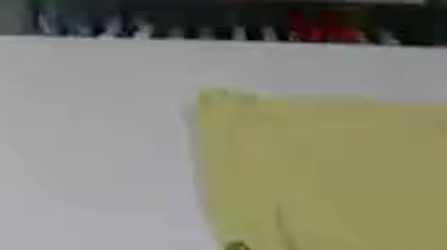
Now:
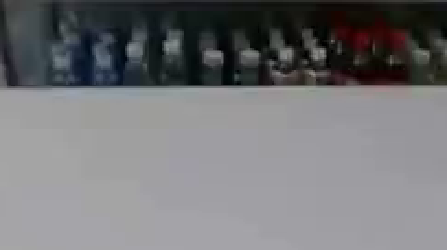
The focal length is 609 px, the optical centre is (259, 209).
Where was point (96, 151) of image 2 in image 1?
[51, 77]
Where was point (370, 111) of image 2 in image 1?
[278, 59]
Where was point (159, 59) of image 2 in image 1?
hidden
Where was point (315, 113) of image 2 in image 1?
[233, 59]
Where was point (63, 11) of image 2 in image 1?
[43, 4]
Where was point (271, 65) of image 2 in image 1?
hidden
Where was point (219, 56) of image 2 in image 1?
hidden
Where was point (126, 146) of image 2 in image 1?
[75, 74]
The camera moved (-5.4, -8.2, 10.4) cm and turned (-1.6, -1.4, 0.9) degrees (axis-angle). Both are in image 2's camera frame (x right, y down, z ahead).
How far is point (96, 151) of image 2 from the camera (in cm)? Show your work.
In image 1: (51, 77)
Lens distortion: small
Corrected for the turn = (51, 77) rotated by (1.6, 1.4, -0.9) degrees = (64, 63)
Disparity in y = 63 - 151 = -88 px
Pixels from centre = 63 - 209 = -146 px
Depth = (focal length * move down - pixels from centre * move ahead) / disparity = (609 * (-8.2) - (-146) * 10.4) / (-88) = (-4993.8 - (-1518.4)) / (-88) = -3475.4 / (-88) = 39.5 cm
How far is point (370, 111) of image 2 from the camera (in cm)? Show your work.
In image 1: (278, 59)
Lens distortion: small
Corrected for the turn = (278, 59) rotated by (1.6, 1.4, -0.9) degrees = (291, 40)
Disparity in x = 291 - 370 = -79 px
Pixels from centre = 291 - 259 = 32 px
Depth = (focal length * move right - pixels from centre * move ahead) / disparity = (609 * (-5.4) - 32 * 10.4) / (-79) = (-3288.6 - 332.8) / (-79) = -3621.4 / (-79) = 45.8 cm
